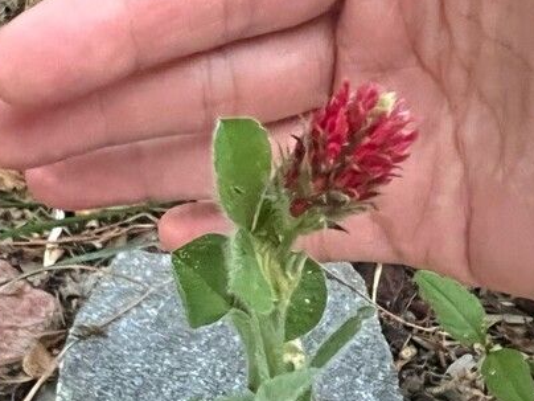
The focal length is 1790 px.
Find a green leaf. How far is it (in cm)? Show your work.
Position in the image: (241, 168)
Opposite edges: (239, 118), (243, 228)
Span in the image = sqrt((243 - 239)^2 + (228 - 118)^2) = 110 px
Actual span ≈ 2.0 cm
Depth = focal length * actual span / span in the image = 1790 * 2.0 / 110 = 32.5 cm
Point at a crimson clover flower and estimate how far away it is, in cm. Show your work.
Position in the image: (348, 152)
Opposite edges: (292, 215), (397, 98)
Span in the image = sqrt((397 - 292)^2 + (215 - 98)^2) = 157 px
Actual span ≈ 2.9 cm
Depth = focal length * actual span / span in the image = 1790 * 2.9 / 157 = 33.1 cm
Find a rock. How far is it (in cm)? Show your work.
Position in the image: (202, 363)
Opposite edges: (60, 373), (395, 384)
Span in the image = sqrt((395 - 60)^2 + (384 - 373)^2) = 335 px
Actual span ≈ 9.2 cm
Depth = focal length * actual span / span in the image = 1790 * 9.2 / 335 = 49.2 cm
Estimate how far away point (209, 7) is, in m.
0.427
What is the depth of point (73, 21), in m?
0.407
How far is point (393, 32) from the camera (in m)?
0.455
